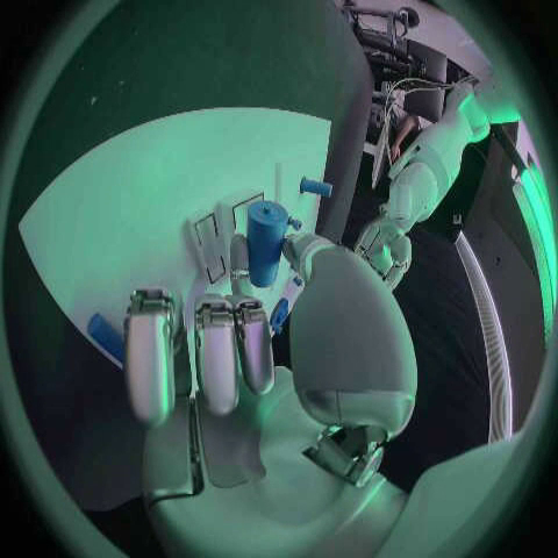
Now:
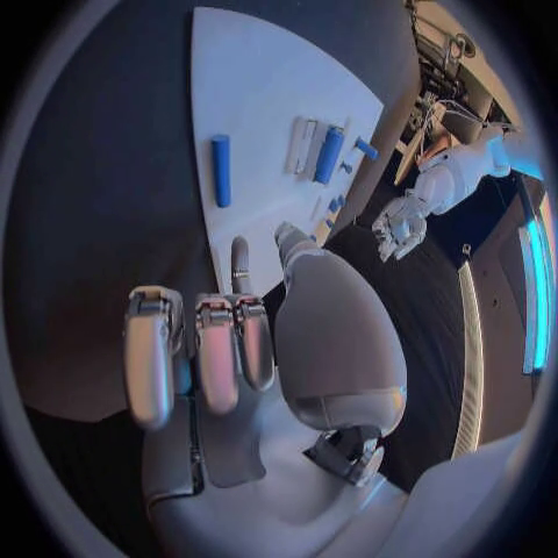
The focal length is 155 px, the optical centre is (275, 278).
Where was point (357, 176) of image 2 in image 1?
[320, 213]
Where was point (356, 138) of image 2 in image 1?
[299, 182]
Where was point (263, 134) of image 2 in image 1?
[148, 276]
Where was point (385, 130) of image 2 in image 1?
[341, 149]
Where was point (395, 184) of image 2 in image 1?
[373, 187]
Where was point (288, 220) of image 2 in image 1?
hidden
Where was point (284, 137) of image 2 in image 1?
[179, 258]
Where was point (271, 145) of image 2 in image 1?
[165, 278]
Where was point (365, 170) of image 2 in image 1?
[329, 202]
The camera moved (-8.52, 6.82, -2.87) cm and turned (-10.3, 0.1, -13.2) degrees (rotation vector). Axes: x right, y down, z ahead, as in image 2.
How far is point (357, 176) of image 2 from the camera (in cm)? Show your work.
In image 1: (320, 213)
Lens distortion: too large to triangulate
Estimated depth ~ 35.5 cm
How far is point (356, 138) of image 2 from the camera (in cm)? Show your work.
In image 1: (299, 182)
Lens distortion: too large to triangulate
Estimated depth ~ 22.3 cm
